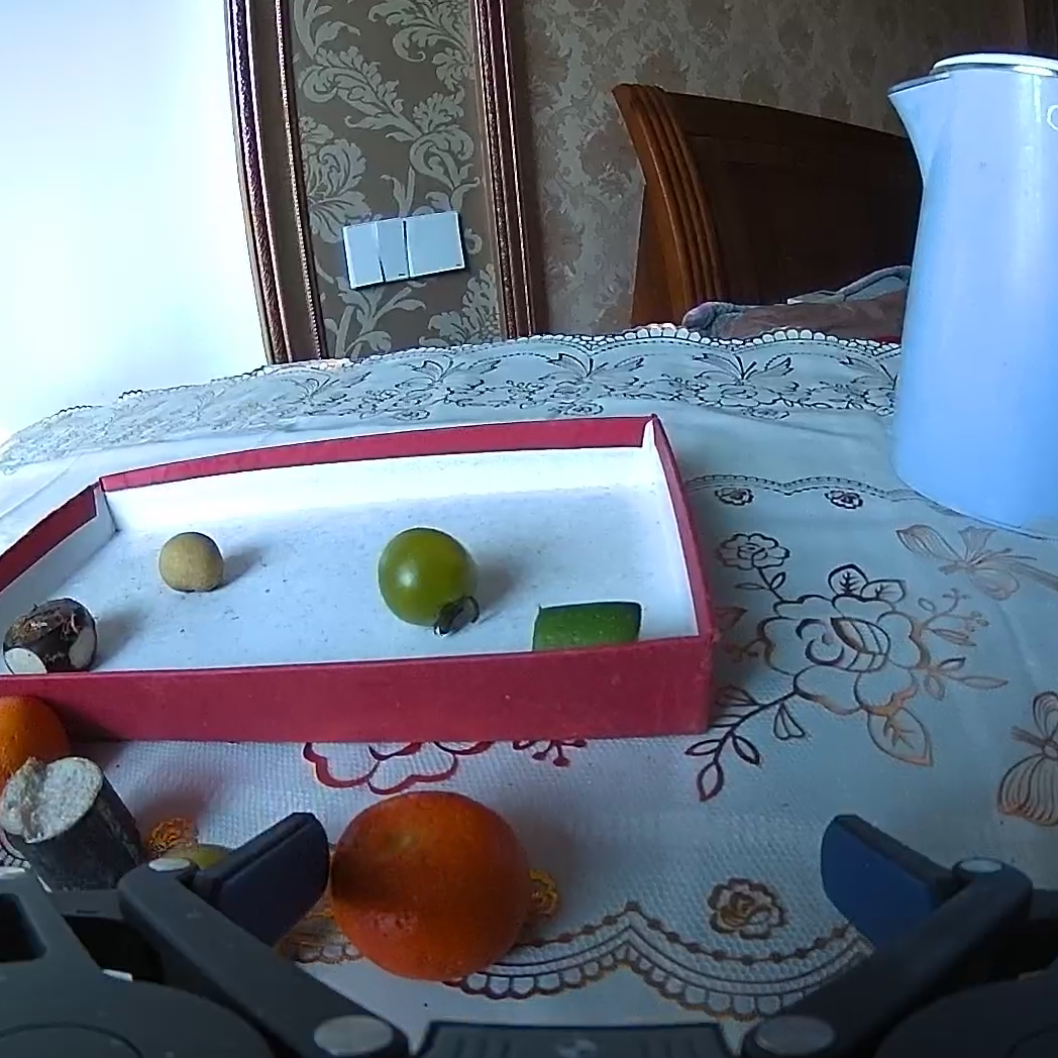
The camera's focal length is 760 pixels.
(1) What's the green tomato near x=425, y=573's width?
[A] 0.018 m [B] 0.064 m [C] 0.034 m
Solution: [C] 0.034 m
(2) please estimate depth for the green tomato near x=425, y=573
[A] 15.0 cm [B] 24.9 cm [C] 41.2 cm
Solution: [B] 24.9 cm
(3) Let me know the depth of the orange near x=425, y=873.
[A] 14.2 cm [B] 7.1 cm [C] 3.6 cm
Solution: [A] 14.2 cm
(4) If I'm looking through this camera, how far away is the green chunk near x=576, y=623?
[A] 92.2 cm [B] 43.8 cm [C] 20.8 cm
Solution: [C] 20.8 cm
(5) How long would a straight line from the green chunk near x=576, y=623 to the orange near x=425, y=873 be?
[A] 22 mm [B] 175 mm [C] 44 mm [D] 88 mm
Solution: [D] 88 mm
